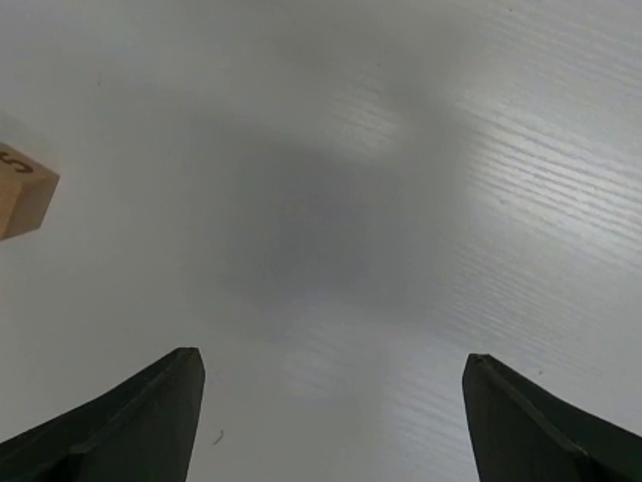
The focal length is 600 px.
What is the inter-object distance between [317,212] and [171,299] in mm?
84

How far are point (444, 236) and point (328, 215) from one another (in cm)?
5.2

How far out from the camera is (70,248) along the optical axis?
0.952ft

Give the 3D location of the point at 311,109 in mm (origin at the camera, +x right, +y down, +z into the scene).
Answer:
(-4, -56, 259)

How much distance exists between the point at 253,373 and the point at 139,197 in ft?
0.33

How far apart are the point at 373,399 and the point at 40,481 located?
0.23 m

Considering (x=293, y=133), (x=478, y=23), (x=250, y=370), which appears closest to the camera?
(x=478, y=23)

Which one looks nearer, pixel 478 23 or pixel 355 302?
pixel 478 23

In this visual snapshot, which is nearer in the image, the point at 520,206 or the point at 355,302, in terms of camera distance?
the point at 520,206

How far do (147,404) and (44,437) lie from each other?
0.80 inches

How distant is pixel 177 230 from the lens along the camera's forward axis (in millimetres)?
280

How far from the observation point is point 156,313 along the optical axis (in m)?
0.29

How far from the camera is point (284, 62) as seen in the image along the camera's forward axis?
256 millimetres

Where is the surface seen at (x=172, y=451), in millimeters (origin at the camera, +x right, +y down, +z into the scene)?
(-31, 44, 121)

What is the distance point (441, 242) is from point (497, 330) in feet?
0.16

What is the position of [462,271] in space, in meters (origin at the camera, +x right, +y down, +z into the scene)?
(0.064, 0.014, 0.264)

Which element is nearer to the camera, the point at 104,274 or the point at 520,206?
the point at 520,206

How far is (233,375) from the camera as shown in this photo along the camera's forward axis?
0.29m

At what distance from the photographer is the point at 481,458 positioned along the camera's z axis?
5.04 inches

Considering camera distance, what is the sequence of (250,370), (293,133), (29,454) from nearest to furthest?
(29,454), (293,133), (250,370)

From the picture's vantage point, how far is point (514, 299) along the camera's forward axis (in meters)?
0.26

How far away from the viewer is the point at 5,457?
8.2cm

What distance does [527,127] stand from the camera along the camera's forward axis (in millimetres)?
248
